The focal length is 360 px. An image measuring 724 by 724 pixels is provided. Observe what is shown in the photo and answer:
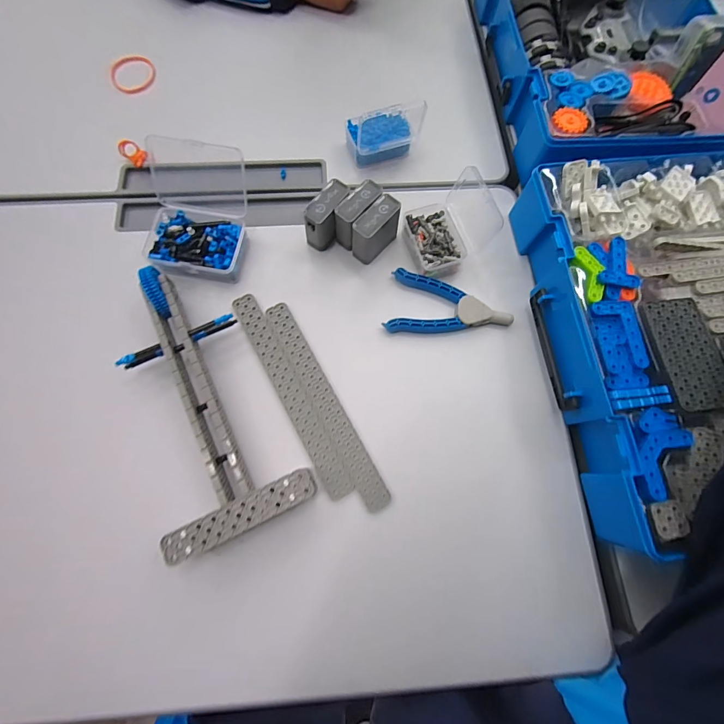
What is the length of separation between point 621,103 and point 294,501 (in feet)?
1.799

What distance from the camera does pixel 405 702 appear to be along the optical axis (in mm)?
264

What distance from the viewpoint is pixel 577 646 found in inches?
11.67

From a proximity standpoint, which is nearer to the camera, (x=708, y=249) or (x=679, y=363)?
(x=679, y=363)

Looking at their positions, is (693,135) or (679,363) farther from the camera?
(693,135)

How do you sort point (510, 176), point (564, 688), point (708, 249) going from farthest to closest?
point (510, 176) → point (708, 249) → point (564, 688)

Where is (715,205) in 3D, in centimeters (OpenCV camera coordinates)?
(35.8, -15.9, 36.0)

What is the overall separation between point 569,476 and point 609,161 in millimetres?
332

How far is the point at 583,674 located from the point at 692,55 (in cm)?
64.8

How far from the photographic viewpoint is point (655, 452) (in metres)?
0.282

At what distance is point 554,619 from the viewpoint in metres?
0.301

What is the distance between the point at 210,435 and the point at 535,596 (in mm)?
318

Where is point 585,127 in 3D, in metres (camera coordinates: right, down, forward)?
(0.236, -0.249, 0.376)

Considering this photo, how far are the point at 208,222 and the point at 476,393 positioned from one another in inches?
13.64

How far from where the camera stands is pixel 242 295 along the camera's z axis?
37.7 cm

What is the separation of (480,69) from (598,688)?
70.2 cm

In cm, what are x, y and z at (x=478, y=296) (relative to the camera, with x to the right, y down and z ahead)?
(12.9, -7.2, 39.2)

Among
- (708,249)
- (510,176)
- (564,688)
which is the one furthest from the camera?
(510,176)

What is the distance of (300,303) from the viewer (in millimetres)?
378

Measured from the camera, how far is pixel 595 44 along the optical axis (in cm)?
44.3

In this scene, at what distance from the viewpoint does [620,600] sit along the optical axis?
1.020 ft

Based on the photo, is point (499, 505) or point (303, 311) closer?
point (499, 505)

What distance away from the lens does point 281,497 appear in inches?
11.58
